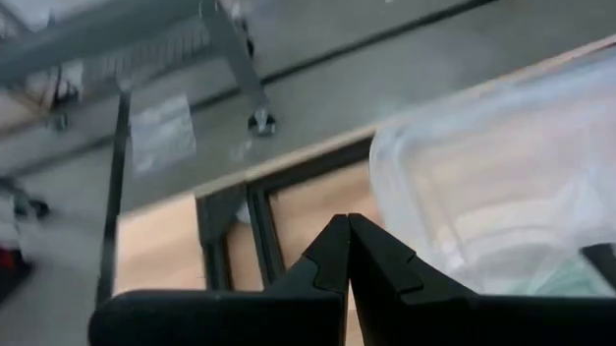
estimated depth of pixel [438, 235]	11.9 inches
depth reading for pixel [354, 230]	3.5 inches
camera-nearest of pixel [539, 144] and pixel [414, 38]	pixel [539, 144]
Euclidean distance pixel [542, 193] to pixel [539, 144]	2.2 inches
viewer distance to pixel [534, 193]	11.8 inches
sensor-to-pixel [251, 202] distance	13.5 inches
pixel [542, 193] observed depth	11.7 inches
